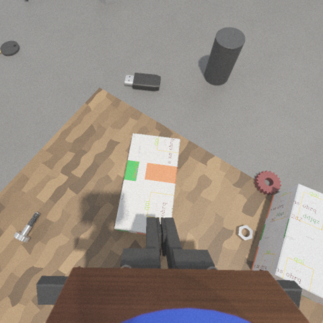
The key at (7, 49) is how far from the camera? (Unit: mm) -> 307 mm
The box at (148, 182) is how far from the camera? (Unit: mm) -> 225 mm
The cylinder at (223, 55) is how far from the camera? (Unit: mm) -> 256 mm
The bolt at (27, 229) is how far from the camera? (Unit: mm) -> 214 mm
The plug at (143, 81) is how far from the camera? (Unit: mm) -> 286 mm
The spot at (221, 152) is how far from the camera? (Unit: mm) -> 265 mm
